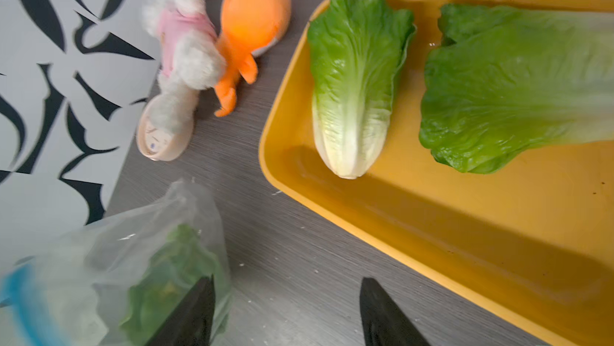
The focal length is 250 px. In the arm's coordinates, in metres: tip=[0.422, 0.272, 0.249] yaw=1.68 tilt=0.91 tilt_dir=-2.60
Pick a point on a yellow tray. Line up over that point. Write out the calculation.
Yellow tray: pixel (538, 239)
Going straight down, the gripper lands at: (389, 257)
Gap right in the image ≈ 0.131 m
Gap up in the image ≈ 0.019 m
Image right, in the arm's axes = (cos(yaw), sin(yaw)) = (cos(1.68), sin(1.68)) = (-0.109, 0.994)
Image up, in the arm's axes = (-sin(yaw), cos(yaw)) = (-0.994, -0.109)
Move = gap right × image right + gap up × image up = 0.131 × (-0.109, 0.994) + 0.019 × (-0.994, -0.109) = (-0.033, 0.128) m
Goal = tip + move = (0.422, 0.272) + (-0.033, 0.128) = (0.389, 0.400) m
Distance to move = √((-0.033)² + 0.128²) = 0.132 m
Lined up already (within 0.02 m)? 0.132 ≥ 0.02, so no
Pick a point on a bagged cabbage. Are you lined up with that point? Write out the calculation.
Bagged cabbage: pixel (532, 77)
Going straight down, the gripper lands at: (389, 257)
Gap right in the image ≈ 0.130 m
Gap up in the image ≈ 0.124 m
Image right, in the arm's axes = (cos(yaw), sin(yaw)) = (cos(1.68), sin(1.68)) = (-0.109, 0.994)
Image up, in the arm's axes = (-sin(yaw), cos(yaw)) = (-0.994, -0.109)
Move = gap right × image right + gap up × image up = 0.130 × (-0.109, 0.994) + 0.124 × (-0.994, -0.109) = (-0.137, 0.116) m
Goal = tip + move = (0.422, 0.272) + (-0.137, 0.116) = (0.285, 0.388) m
Distance to move = √((-0.137)² + 0.116²) = 0.180 m
Lined up (within 0.02 m)? 0.180 ≥ 0.02, so no
